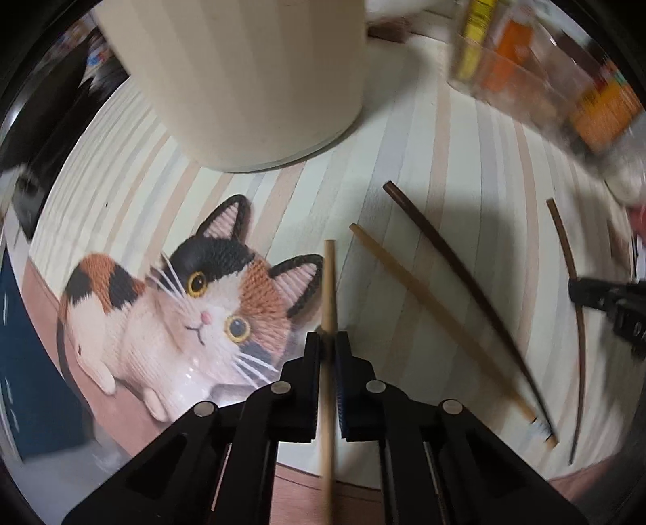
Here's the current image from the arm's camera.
At what distance from the camera does pixel column 413, row 86 appear?
[1] 9 cm
[2] 5 cm
[3] 17 cm
[3] 17 cm
Could you estimate how far pixel column 267, row 213 is from the camera?
[1] 15 cm
[2] 7 cm
[1] 15 cm
Range to pixel column 160, row 205?
[1] 16 cm
[2] 8 cm
[1] 16 cm
Farther one, pixel column 279, row 106 or pixel column 420, row 151?
[1] pixel column 279, row 106
[2] pixel column 420, row 151
[2] pixel column 420, row 151
Report the depth value at pixel column 525, row 314.
[1] 12 cm
[2] 8 cm
[3] 3 cm
[4] 5 cm
[1] 12 cm
how far between pixel column 471, row 207 and pixel column 279, row 106
[1] 13 cm
[2] 33 cm
[3] 21 cm
[4] 9 cm
[1] 13 cm
